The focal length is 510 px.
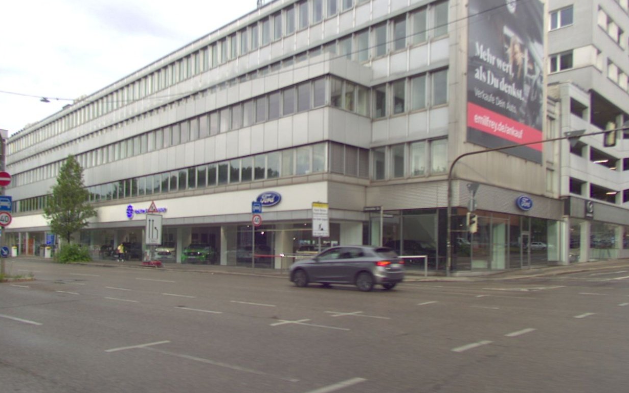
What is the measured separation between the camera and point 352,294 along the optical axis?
50.3 feet

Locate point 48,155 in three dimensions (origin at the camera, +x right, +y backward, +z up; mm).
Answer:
(-36580, -67213, 5658)

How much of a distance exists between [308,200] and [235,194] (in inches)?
254

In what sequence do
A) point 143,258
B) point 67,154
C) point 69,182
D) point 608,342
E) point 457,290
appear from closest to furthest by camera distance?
1. point 608,342
2. point 457,290
3. point 143,258
4. point 69,182
5. point 67,154

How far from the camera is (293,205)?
29.0 meters

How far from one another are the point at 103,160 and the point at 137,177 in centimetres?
812

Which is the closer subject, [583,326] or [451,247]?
[583,326]

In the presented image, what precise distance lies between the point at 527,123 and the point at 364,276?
2147 cm

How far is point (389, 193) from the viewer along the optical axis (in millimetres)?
28855

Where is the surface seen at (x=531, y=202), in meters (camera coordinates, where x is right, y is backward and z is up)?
(12.92, -32.38, -0.42)

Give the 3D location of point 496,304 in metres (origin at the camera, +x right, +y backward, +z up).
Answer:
(4.41, -12.85, -2.59)

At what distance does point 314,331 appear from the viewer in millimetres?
23853

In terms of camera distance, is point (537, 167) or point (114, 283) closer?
point (114, 283)

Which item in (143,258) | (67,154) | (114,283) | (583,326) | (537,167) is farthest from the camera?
(67,154)

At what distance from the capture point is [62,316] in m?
9.88

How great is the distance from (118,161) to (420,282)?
36206mm

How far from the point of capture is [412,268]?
15.5 metres

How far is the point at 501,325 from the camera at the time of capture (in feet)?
30.3

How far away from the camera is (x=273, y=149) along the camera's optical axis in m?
30.6

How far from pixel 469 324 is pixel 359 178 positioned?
20.2 metres

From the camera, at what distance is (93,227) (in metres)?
47.3

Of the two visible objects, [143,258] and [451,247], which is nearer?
[451,247]

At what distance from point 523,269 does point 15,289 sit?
2754cm
